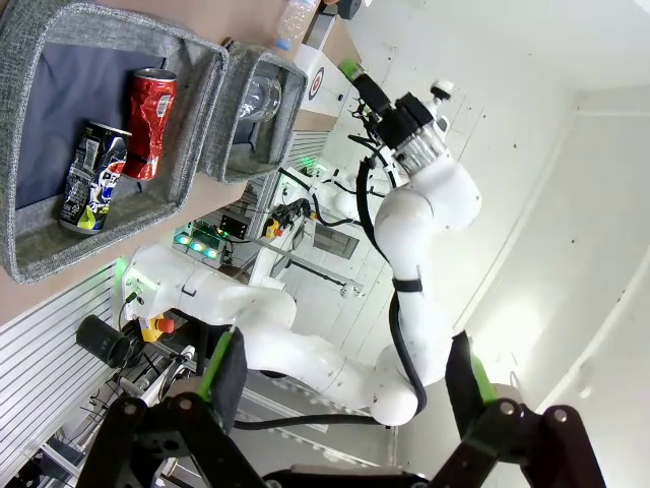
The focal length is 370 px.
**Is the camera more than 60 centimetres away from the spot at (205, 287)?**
yes

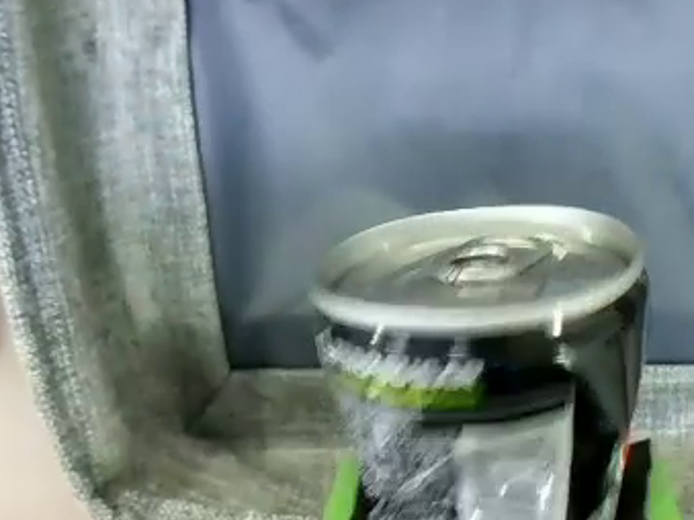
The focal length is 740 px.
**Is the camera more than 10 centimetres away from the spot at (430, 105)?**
yes

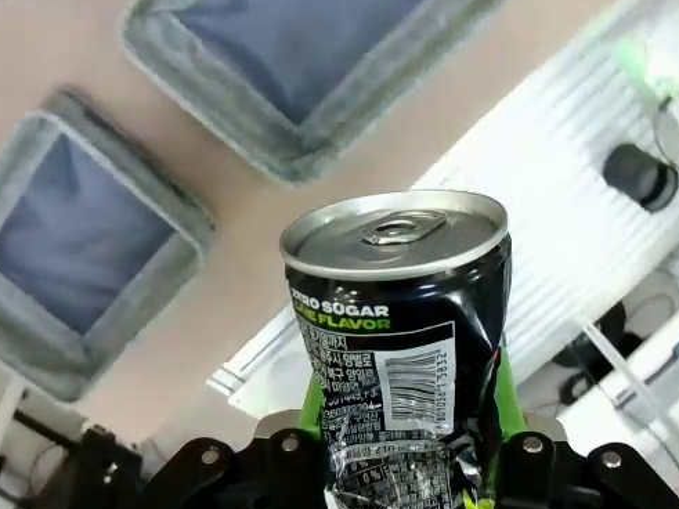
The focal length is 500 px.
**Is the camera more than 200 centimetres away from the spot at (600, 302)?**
no

